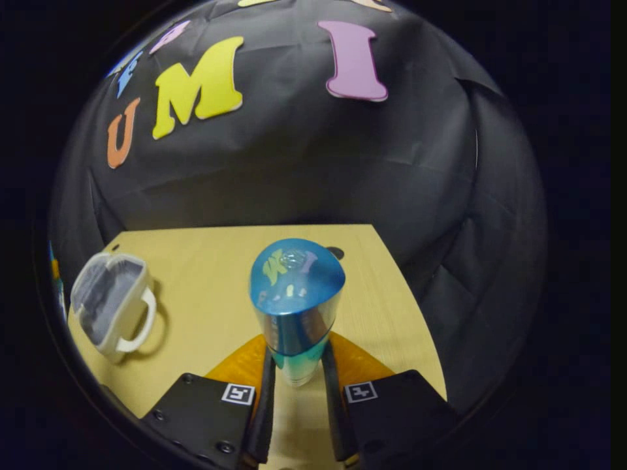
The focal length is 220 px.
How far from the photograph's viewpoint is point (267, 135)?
50.5 centimetres

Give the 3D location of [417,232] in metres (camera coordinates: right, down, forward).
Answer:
(0.361, -0.019, 0.682)

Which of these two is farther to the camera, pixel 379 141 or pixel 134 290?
pixel 379 141

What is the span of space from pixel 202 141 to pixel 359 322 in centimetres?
64.4

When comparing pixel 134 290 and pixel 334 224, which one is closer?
pixel 134 290

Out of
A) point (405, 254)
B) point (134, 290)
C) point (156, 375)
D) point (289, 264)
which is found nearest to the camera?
point (289, 264)

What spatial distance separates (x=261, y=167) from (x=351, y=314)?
1.574ft

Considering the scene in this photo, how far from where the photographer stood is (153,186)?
597 mm

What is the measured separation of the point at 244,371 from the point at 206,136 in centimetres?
63.8

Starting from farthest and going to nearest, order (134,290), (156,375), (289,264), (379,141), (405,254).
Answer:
1. (405,254)
2. (379,141)
3. (134,290)
4. (156,375)
5. (289,264)

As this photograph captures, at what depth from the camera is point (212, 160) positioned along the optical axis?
21.36 inches

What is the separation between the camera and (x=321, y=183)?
0.593 m

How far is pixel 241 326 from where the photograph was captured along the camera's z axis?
30.7 centimetres

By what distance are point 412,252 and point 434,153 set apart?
40.8 centimetres

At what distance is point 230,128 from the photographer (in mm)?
488

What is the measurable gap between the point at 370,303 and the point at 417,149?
50.6 cm

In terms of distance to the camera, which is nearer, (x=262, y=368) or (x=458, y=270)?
(x=262, y=368)

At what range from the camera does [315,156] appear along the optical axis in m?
0.550

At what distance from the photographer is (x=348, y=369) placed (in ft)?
0.294

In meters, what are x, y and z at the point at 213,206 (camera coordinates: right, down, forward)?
(-0.323, -0.112, 0.641)

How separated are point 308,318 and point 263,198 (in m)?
0.591

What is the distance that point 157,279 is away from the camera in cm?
41.2

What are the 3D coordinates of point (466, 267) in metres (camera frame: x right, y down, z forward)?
(0.587, 0.120, 0.657)
